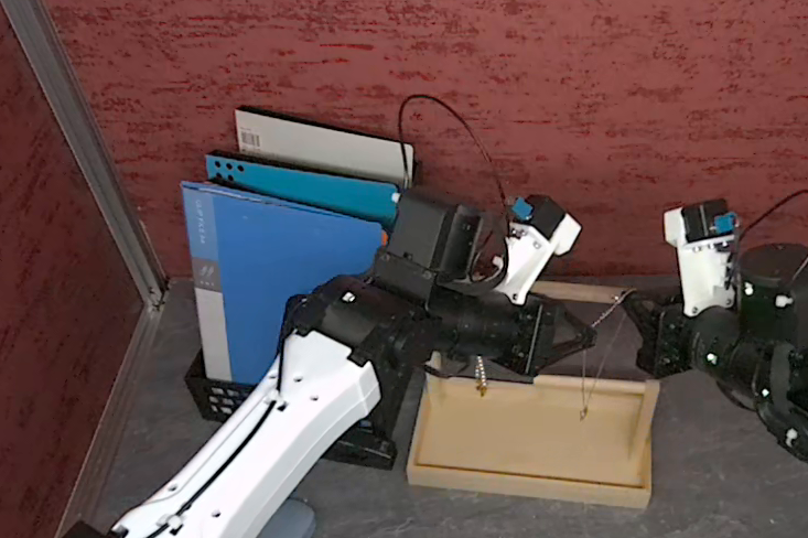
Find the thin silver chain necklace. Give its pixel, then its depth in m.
(586, 386), 0.934 m
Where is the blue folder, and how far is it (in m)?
(245, 247), 0.901 m
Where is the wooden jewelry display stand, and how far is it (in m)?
(585, 440), 1.045 m
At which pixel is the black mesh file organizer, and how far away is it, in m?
(368, 443), 1.025 m
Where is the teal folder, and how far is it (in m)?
(374, 200), 0.934 m
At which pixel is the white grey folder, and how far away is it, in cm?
(291, 141), 100.8 cm
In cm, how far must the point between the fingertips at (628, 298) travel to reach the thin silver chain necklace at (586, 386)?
19.3
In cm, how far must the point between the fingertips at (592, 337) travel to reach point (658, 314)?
9.5
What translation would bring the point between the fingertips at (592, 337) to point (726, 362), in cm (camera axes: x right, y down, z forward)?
9.5, 2.2, -10.5
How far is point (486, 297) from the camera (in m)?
0.660
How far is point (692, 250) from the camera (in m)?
0.667
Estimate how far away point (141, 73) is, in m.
0.993
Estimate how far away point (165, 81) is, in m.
1.002
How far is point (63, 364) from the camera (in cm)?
103.2
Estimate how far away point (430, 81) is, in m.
0.998
